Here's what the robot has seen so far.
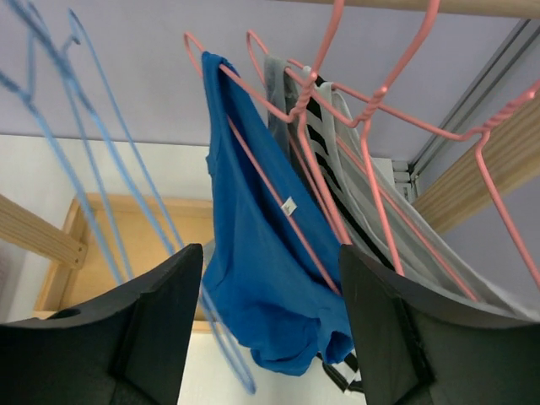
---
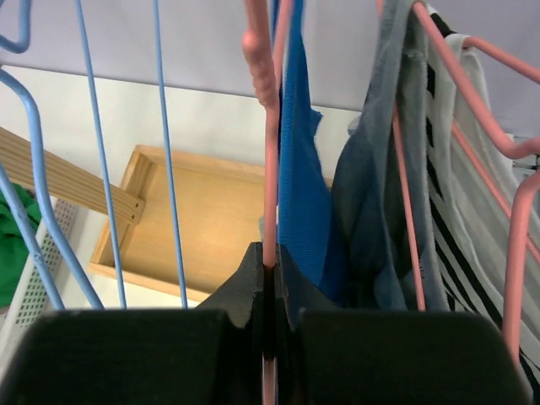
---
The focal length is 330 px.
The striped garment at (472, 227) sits 243 millimetres from the camera.
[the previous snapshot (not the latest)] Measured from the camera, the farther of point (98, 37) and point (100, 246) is point (100, 246).
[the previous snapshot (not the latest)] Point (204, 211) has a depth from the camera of 651 millimetres.
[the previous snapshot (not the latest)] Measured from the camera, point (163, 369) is 94 millimetres away.
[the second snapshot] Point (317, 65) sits 535 millimetres from the camera.
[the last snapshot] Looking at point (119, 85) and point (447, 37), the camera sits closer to point (447, 37).
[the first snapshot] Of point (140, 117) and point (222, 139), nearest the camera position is point (222, 139).
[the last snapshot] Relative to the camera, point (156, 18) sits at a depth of 501 millimetres.
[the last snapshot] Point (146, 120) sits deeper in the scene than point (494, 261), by 442 millimetres.
